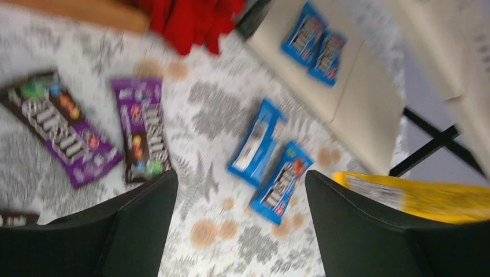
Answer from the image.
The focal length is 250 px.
Prompt: Which half, bottom or top, does the yellow candy bag near (444, 202) occupy after the frame is given a three-quarter turn clockwise?
Response: top

Prompt: In photo terms, if a rope tied to the yellow candy bag near (444, 202) is pulled leftwards, does the yellow candy bag near (444, 202) move toward the centre or away from the centre?
Response: toward the centre

